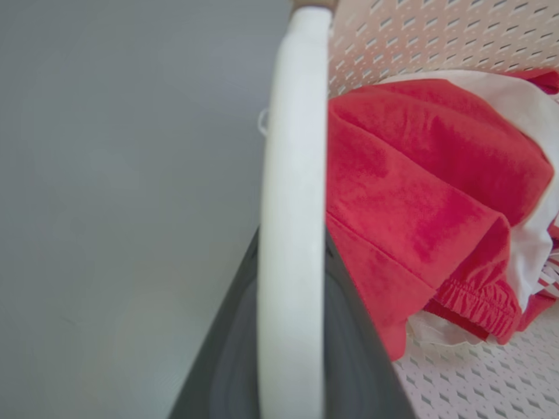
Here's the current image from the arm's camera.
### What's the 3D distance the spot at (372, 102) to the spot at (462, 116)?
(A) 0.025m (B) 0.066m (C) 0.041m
C

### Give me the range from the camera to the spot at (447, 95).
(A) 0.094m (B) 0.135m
B

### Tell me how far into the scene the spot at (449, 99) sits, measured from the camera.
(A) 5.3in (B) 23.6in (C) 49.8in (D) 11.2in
A

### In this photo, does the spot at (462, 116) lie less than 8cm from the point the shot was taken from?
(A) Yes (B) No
B

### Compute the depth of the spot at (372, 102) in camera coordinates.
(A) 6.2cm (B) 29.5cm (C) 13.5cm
C

